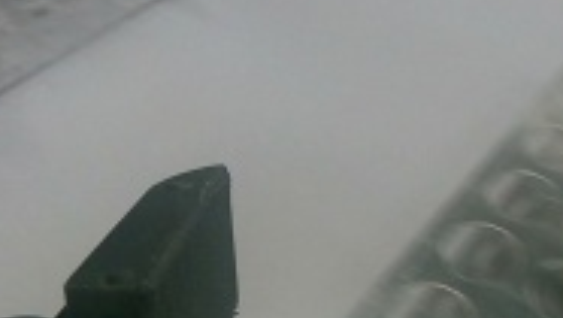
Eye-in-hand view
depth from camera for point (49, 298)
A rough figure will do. 26 centimetres
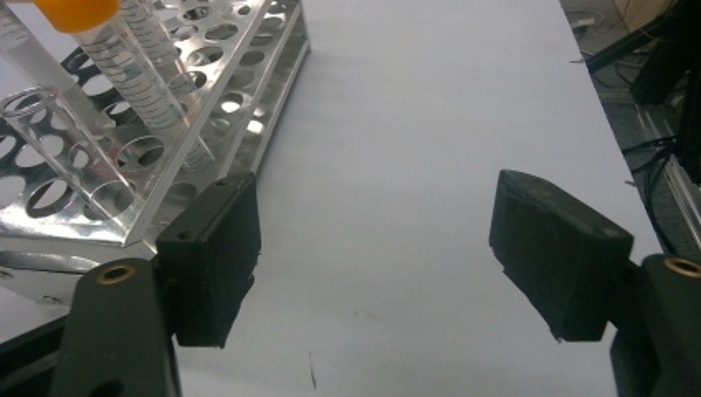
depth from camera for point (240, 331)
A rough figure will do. 17 centimetres
